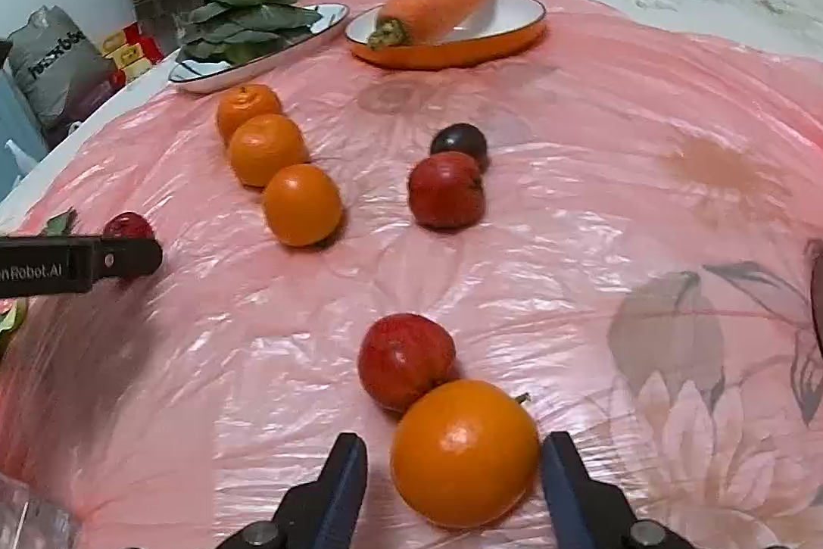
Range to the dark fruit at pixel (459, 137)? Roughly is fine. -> 0.20 m.
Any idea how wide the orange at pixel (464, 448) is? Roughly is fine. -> 0.04 m.
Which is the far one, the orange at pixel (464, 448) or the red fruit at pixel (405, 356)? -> The red fruit.
